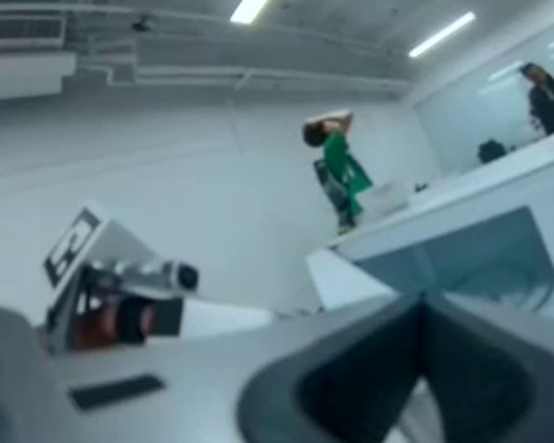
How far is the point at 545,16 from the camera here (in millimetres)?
2519

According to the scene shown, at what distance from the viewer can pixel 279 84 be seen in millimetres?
3700

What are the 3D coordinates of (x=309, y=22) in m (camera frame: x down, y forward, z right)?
(-2.933, 3.902, 0.248)

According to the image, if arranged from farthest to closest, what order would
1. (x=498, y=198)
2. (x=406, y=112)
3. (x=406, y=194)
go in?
(x=406, y=112), (x=406, y=194), (x=498, y=198)

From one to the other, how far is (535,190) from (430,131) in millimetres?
5659

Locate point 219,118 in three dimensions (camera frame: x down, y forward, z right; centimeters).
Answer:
(-115.8, 353.5, -72.2)

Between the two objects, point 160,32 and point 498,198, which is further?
point 160,32

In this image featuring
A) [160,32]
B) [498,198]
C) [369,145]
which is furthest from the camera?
[369,145]

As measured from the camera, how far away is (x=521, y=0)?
2724 millimetres

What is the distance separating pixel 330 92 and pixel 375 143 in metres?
1.116

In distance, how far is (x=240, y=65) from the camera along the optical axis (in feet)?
11.322

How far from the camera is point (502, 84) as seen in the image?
353.9cm

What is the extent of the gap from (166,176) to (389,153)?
334.7cm

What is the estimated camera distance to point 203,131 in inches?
134.96

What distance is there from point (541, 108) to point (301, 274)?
3.433 m

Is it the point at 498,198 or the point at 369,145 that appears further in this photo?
the point at 369,145

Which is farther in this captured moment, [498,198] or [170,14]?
[170,14]

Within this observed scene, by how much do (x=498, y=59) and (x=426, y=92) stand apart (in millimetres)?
1565

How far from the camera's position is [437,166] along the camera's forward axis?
508.4 centimetres

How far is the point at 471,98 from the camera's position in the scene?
13.358 feet

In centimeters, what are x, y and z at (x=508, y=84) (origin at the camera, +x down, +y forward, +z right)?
(-224.3, 345.8, 369.7)

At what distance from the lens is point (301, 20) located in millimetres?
3827

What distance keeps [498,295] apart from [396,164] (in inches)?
182.72
